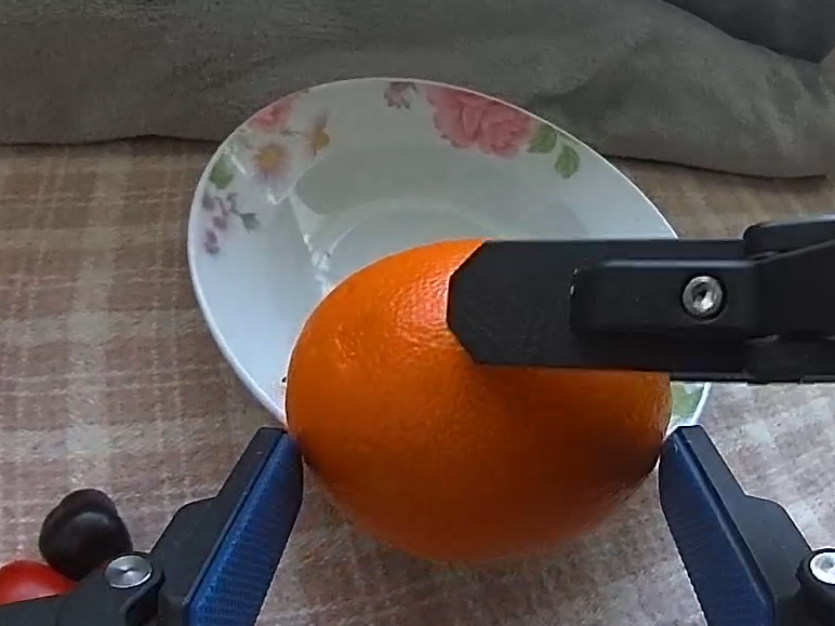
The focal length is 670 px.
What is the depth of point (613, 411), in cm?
10.5
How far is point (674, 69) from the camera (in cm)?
32.7
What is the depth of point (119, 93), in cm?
21.6
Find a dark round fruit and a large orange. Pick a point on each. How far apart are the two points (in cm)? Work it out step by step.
Dark round fruit: pixel (82, 534), depth ≈ 12.4 cm
Large orange: pixel (449, 455), depth ≈ 9.9 cm
Offset across the image ≈ 9.3 cm
Depth offset = 12.4 − 9.9 = 2.5 cm
Distance = √(offset across the image² + depth offset²) = √(9.3² + 2.5²) = 9.6 cm
